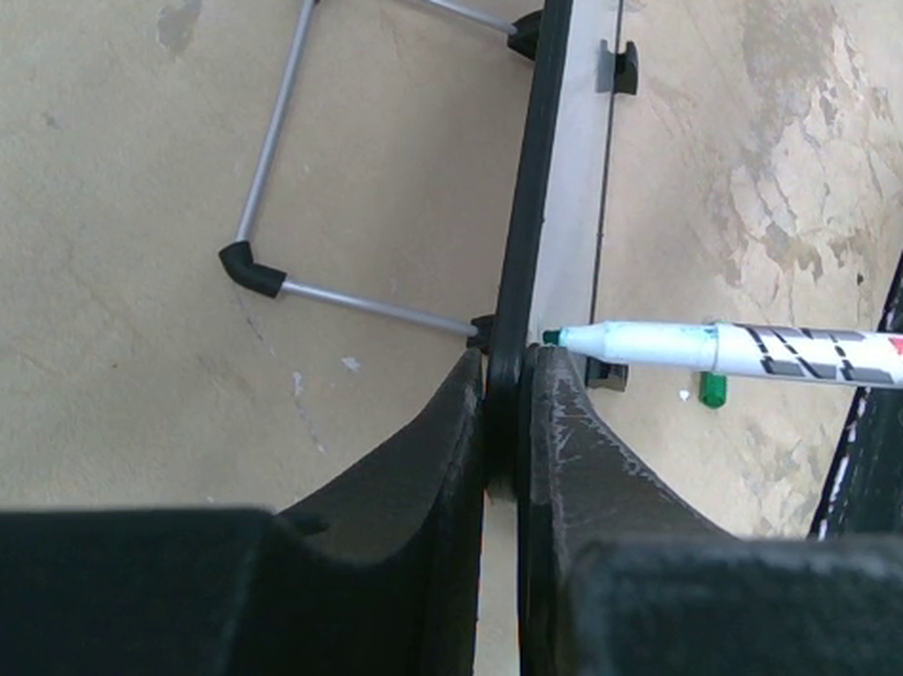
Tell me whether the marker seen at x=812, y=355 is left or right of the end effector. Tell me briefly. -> From the hand's current position, the marker seen at x=812, y=355 is to the right.
